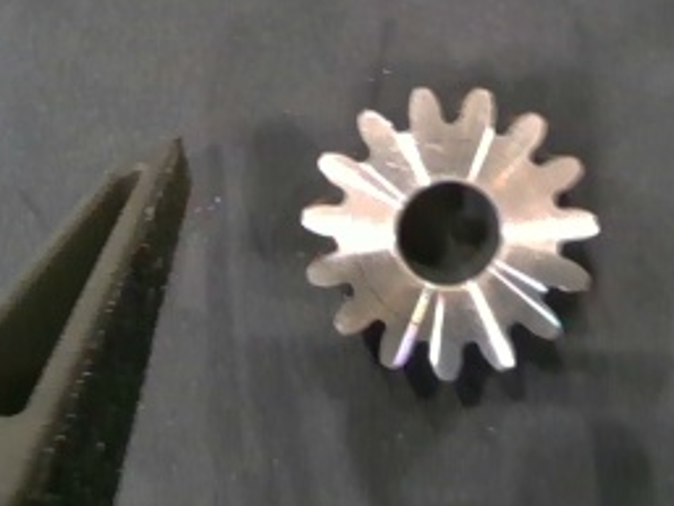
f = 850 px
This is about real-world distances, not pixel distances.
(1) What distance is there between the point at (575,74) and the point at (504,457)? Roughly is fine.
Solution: 68mm
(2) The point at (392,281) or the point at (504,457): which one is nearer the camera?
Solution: the point at (392,281)
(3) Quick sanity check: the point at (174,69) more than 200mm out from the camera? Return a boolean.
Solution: false
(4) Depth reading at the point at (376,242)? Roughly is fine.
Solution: 122mm
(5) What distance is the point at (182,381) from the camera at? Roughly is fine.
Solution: 153mm
